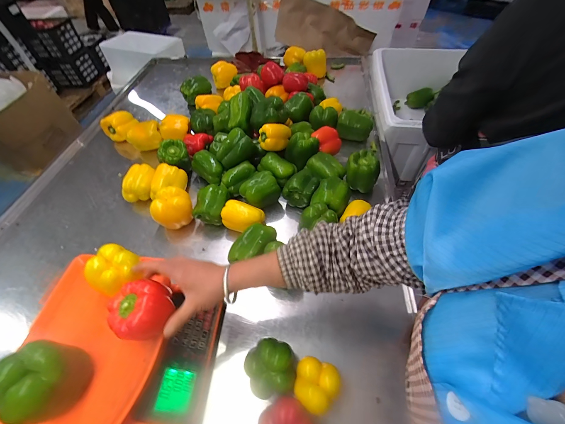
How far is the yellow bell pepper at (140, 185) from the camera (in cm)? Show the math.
Edge pixels: (135, 163), (135, 202)
Actual size ≈ 11.0 cm
Size in pixels = 202 - 163 = 39 px
Focal length ≈ 260 px
Distance = focal length × actual size / size in pixels = 260 × 11.0 / 39 = 73.3 cm
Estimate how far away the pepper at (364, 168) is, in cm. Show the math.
Edge pixels: (363, 149), (362, 193)
Actual size ≈ 12.3 cm
Size in pixels = √((363 - 362)² + (193 - 149)²) = 44 px
Distance = focal length × actual size / size in pixels = 260 × 12.3 / 44 = 72.7 cm
